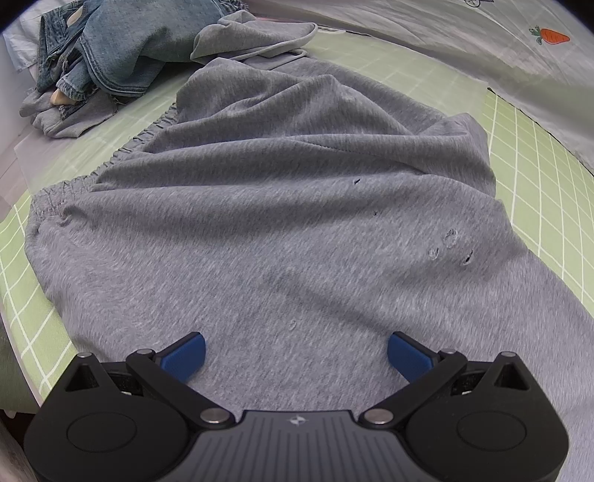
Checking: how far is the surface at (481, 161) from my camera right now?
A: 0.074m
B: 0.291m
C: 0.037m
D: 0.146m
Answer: D
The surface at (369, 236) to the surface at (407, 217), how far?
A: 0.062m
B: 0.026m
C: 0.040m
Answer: B
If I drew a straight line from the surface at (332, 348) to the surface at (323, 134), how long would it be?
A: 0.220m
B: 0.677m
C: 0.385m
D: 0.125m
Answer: D
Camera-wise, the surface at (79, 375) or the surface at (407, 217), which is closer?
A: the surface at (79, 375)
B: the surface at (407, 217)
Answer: A
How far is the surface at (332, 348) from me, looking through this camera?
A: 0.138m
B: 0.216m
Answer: A
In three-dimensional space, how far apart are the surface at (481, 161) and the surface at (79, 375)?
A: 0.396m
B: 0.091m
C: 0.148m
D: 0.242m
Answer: D
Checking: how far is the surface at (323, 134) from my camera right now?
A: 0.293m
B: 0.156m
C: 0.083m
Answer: B
